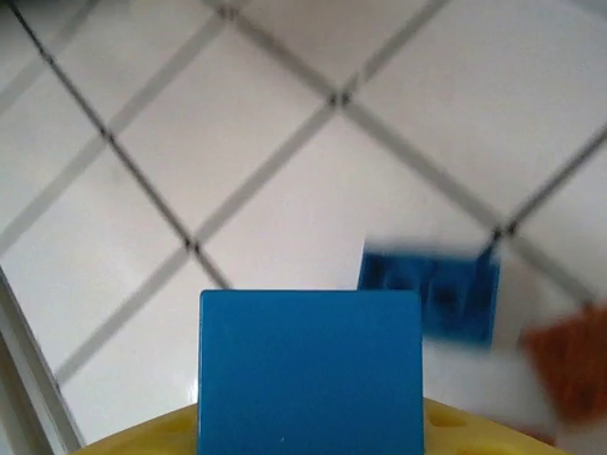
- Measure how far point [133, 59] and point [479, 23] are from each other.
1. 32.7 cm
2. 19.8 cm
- 2.
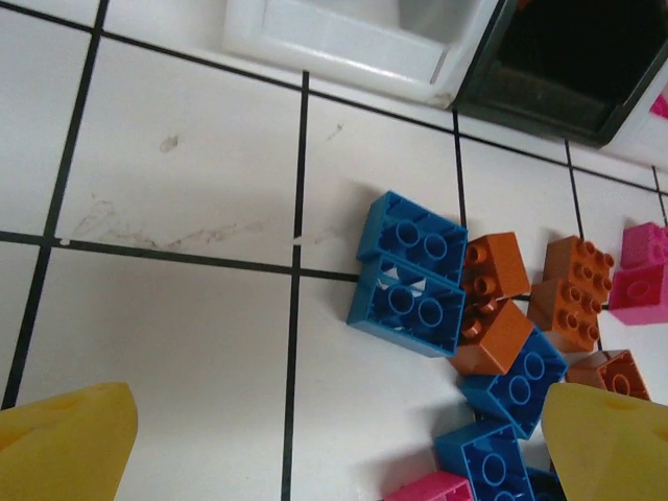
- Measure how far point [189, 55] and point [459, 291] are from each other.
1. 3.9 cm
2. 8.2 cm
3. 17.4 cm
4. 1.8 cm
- 3.
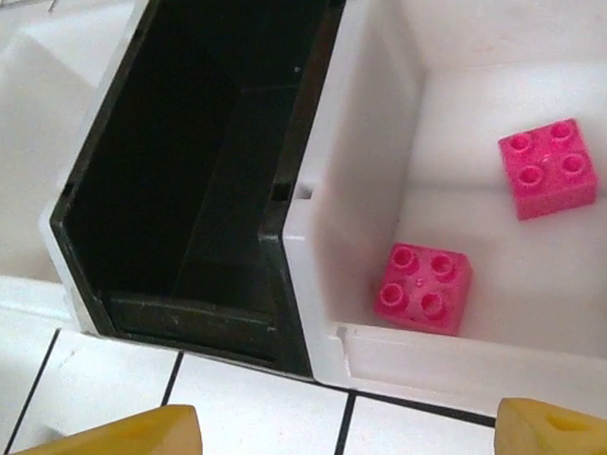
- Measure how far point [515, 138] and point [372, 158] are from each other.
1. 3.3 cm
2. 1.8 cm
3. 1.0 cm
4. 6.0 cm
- 4.
